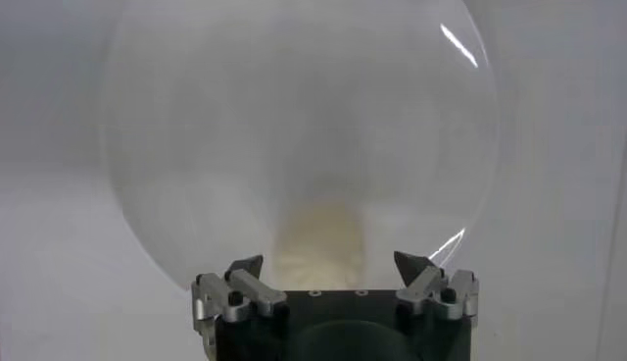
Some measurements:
(1) Estimate the distance between the camera and the baozi at (318,240).
A) 10.8 inches
B) 5.0 inches
Solution: A
(2) From where this photo was taken, how far away is the plate at (294,128)?
A) 18.2 inches
B) 10.1 inches
Solution: B
(3) Find the depth of the point at (155,162).
A) 5.2 inches
B) 9.4 inches
Solution: B
(4) Checking: how far is the point at (532,159) from the baozi at (318,240)?
A) 5.0 inches
B) 2.9 inches
C) 1.7 inches
D) 8.7 inches
Solution: D
(5) I need to know which is nearer the camera, the point at (122,326) or the point at (562,83).
A) the point at (562,83)
B) the point at (122,326)
Solution: B
(6) Range to the point at (36,298)?
A) 9.3 inches
B) 14.3 inches
Solution: A
